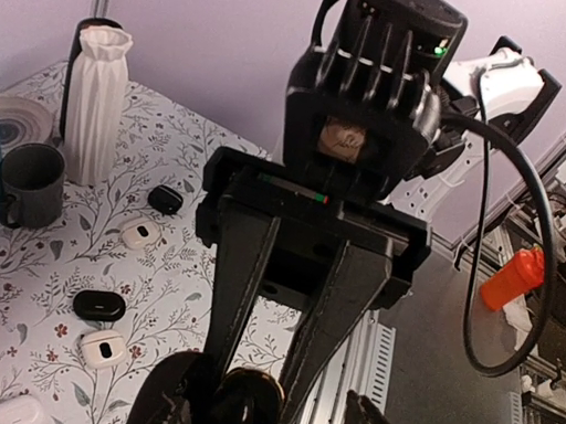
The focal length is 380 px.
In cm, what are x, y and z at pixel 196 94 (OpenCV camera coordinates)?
(-19.6, -27.0, 81.8)

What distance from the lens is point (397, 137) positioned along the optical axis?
82 mm

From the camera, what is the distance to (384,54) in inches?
2.99

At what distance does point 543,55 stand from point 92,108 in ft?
2.494

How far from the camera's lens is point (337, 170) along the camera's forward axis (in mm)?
113

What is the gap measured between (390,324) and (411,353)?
0.065 m

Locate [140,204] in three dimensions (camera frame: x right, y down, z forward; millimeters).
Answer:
(-223, -12, 564)

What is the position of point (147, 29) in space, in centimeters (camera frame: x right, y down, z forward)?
(-30.2, -41.7, 74.9)

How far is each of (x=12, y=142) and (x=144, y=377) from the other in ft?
1.439

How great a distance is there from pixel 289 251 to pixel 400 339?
531 mm

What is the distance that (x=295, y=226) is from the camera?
0.465 ft

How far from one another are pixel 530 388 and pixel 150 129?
3.157 feet

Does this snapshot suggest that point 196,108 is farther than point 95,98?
Yes

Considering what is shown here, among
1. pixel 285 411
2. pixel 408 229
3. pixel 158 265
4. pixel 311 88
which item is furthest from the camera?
pixel 158 265

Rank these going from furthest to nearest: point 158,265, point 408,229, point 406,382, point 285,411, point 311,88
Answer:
1. point 406,382
2. point 158,265
3. point 408,229
4. point 285,411
5. point 311,88

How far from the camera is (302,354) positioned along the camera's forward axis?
0.122m

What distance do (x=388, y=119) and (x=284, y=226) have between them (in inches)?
2.91

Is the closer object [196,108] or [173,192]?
[173,192]

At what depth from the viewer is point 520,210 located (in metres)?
1.225

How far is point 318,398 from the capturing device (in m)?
0.471

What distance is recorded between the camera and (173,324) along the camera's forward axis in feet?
1.506

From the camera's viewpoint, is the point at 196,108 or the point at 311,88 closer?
the point at 311,88

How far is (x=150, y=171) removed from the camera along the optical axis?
2.028 ft
